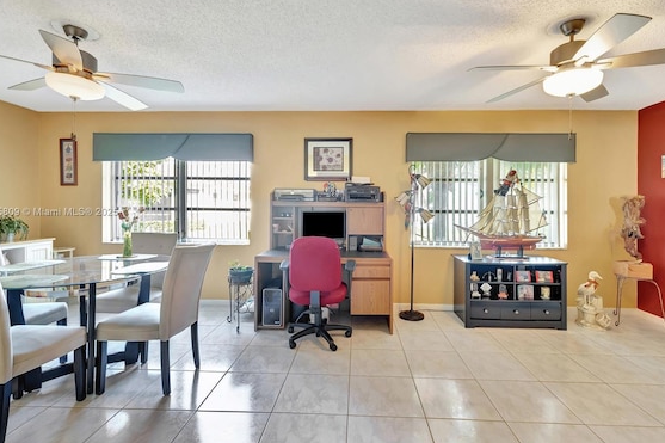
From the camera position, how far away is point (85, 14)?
76.6 inches

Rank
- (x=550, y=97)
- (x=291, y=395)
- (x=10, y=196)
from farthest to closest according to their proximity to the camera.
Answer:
(x=10, y=196)
(x=550, y=97)
(x=291, y=395)

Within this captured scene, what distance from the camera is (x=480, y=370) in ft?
7.79

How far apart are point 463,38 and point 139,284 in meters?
3.22

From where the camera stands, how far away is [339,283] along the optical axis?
110 inches

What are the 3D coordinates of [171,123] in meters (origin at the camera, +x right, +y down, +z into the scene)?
(-2.06, -1.27, 4.02)

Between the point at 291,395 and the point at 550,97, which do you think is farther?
the point at 550,97

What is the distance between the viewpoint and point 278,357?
266 cm

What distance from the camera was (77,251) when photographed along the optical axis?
4.18m

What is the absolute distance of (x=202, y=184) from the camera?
4131 millimetres

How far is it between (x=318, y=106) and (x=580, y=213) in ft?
11.3

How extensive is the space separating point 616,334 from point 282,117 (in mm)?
4389

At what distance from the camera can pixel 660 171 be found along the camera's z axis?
10.5 feet

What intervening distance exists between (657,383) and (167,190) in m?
5.20

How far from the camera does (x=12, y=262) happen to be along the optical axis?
3440mm

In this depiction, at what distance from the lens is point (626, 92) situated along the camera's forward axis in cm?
293

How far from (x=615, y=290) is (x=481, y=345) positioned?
2.19 meters

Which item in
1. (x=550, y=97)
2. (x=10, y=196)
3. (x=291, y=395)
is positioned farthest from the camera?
(x=10, y=196)

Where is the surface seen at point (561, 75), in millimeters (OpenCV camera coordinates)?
(1457, -926, 1840)

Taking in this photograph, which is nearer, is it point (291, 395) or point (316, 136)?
point (291, 395)

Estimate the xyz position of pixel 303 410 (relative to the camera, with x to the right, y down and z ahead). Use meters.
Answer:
(-0.17, 1.17, 1.95)

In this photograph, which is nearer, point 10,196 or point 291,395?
point 291,395

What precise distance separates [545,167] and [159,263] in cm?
434
